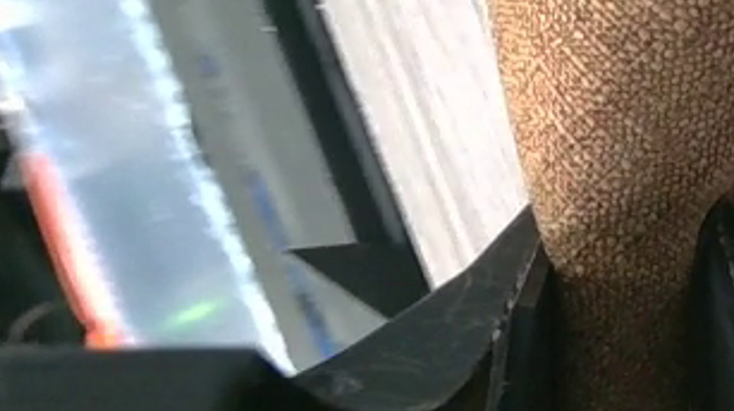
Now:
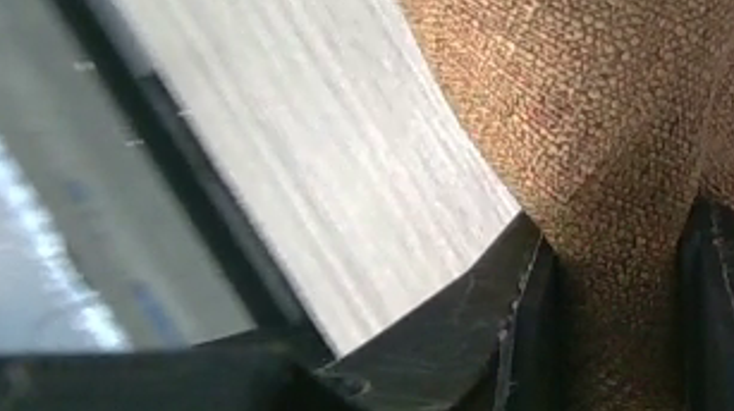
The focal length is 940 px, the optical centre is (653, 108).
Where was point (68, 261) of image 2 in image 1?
[192, 135]
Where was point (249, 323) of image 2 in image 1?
[351, 237]
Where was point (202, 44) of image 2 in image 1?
out of view
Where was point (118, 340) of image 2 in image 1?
[227, 222]
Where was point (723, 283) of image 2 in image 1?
on the gripper
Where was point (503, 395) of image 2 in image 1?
on the gripper
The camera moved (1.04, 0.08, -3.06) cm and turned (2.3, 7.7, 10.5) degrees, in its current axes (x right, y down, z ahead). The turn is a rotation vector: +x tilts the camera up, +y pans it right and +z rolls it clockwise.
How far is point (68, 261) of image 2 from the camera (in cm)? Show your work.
Match in image 1: (192, 135)
Lens distortion: too large to triangulate
Estimated depth ≈ 37.5 cm
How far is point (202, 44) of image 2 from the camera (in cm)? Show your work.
Match in image 1: out of view, so can't triangulate
Estimated depth ≈ 24.6 cm
